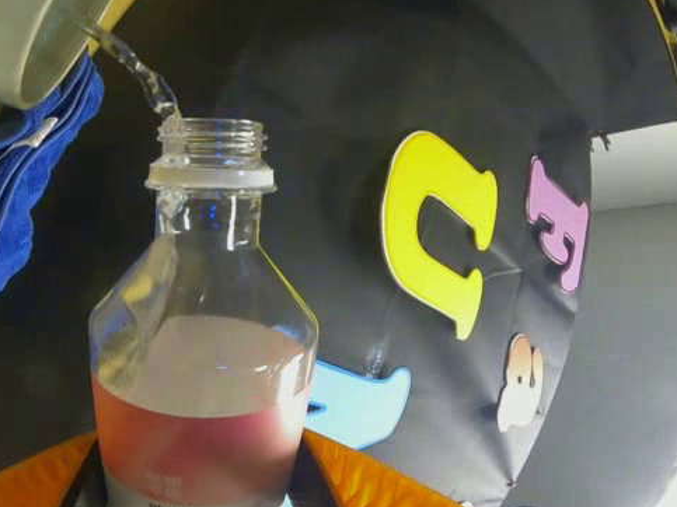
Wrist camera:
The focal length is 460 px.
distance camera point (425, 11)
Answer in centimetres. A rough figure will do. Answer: Somewhere near 69 centimetres.
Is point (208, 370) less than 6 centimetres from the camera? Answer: No
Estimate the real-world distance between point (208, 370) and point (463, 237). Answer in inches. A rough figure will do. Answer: Approximately 32 inches.
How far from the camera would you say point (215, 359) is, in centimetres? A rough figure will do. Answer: It's 9 centimetres away.
